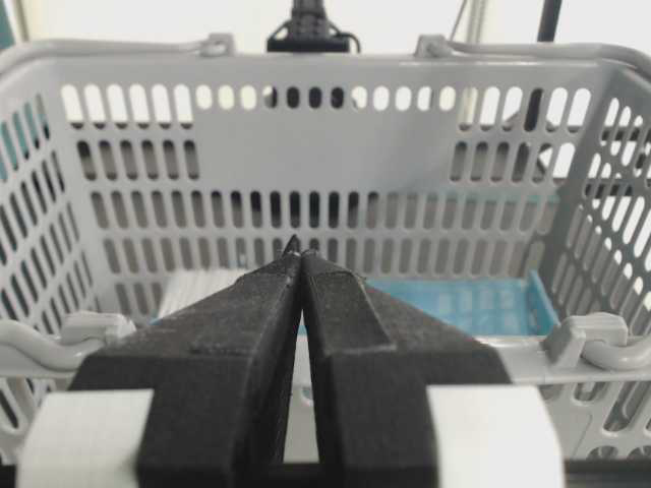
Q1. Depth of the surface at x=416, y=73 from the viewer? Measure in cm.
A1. 36.8

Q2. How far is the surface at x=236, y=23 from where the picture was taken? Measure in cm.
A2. 99.1

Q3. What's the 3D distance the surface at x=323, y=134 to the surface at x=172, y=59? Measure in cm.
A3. 10.1

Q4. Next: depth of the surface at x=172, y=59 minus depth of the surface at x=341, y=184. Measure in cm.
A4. -6.7

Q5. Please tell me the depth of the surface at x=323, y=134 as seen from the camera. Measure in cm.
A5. 40.2

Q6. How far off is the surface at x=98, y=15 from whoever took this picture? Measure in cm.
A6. 98.9

